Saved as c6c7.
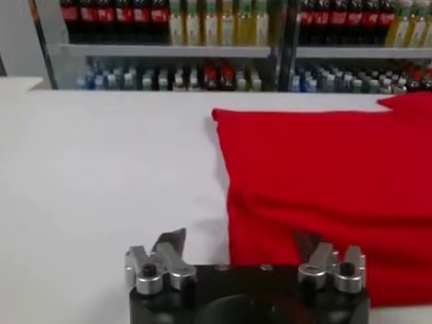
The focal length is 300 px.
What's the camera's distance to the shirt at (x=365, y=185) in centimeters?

The z-distance from the camera to the shirt at (x=365, y=185) is 35.3 centimetres.

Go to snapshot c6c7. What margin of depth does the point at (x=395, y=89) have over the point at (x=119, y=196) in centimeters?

Along the optical axis, the point at (x=395, y=89) is offset behind the point at (x=119, y=196) by 107.7 centimetres.

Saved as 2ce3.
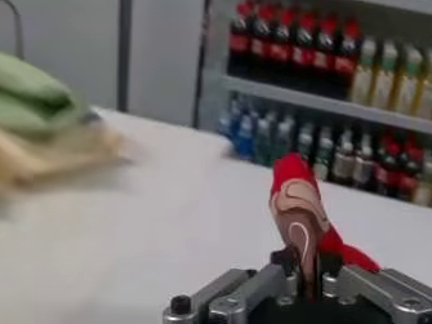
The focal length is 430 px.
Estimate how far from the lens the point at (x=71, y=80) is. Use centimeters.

The point at (x=71, y=80) lies at roughly 241.4 centimetres from the camera.

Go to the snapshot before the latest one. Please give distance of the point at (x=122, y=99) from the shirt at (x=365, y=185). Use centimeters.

Measured in 3D, the distance from the point at (x=122, y=99) to the shirt at (x=365, y=185) is 42.7 centimetres.

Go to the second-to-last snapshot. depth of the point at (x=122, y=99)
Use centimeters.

From the lens, the point at (x=122, y=99) is about 55.2 centimetres away.

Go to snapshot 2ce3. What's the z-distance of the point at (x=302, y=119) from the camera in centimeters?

The depth of the point at (x=302, y=119) is 162.1 centimetres.

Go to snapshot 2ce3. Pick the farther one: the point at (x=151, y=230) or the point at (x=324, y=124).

Of the point at (x=151, y=230) and the point at (x=324, y=124), the one with the larger depth is the point at (x=324, y=124).

